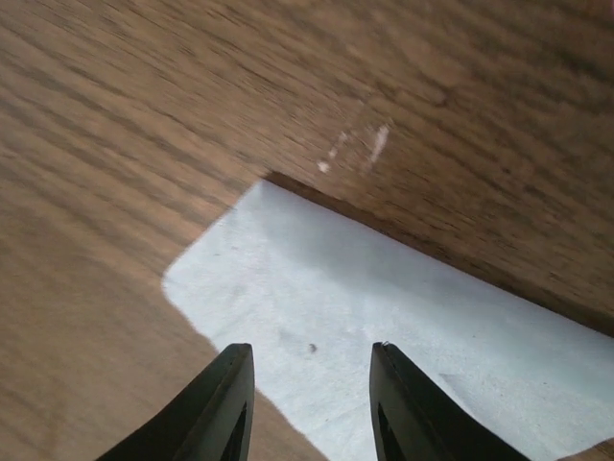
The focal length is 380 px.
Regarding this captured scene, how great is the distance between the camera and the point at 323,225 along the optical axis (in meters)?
0.122

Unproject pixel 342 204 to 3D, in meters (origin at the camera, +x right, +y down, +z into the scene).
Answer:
(0.012, -0.008, 0.119)

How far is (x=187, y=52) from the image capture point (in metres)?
0.115

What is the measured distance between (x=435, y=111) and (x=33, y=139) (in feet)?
0.463

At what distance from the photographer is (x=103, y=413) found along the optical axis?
6.90 inches

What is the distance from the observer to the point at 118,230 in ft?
0.463

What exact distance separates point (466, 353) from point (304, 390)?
6.1cm

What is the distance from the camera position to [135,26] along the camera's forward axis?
116mm

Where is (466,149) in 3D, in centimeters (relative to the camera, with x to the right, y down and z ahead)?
(4.6, -2.3, 10.6)

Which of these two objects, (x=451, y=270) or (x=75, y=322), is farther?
(x=75, y=322)

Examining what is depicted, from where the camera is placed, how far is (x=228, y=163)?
123mm

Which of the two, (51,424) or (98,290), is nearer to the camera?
(98,290)

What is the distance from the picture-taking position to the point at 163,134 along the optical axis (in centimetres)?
12.5

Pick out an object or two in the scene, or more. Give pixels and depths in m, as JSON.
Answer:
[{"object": "blue cloth", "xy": [384, 298], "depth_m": 0.125}]

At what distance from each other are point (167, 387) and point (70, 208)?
0.084 metres

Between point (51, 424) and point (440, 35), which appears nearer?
point (440, 35)

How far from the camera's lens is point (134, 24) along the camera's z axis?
11.6 centimetres

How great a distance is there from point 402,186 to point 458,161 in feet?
0.056
